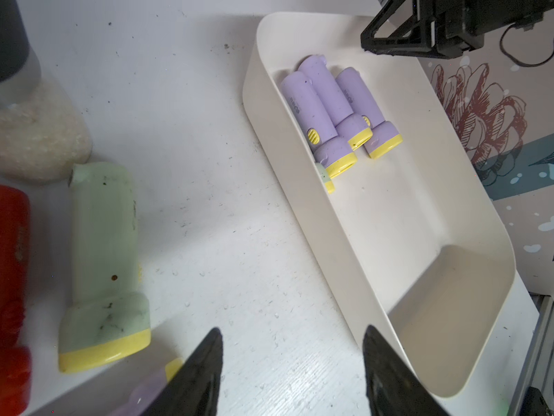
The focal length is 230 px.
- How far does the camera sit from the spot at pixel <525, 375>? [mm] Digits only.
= 362
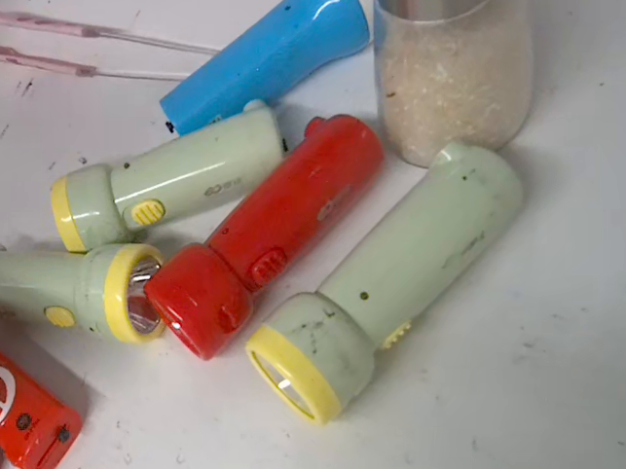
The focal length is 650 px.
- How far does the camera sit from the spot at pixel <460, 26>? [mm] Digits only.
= 283
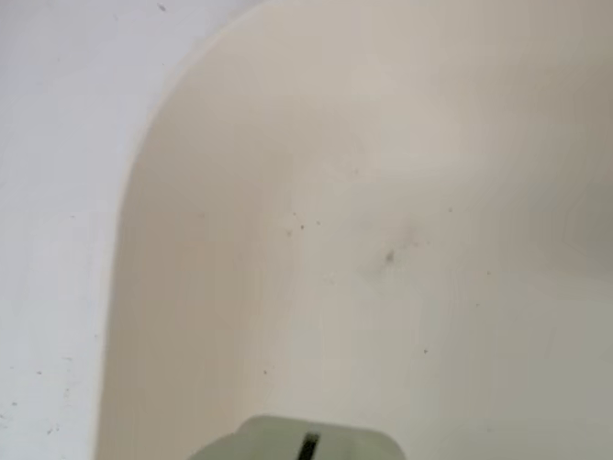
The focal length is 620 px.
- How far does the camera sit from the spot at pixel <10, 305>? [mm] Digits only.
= 233
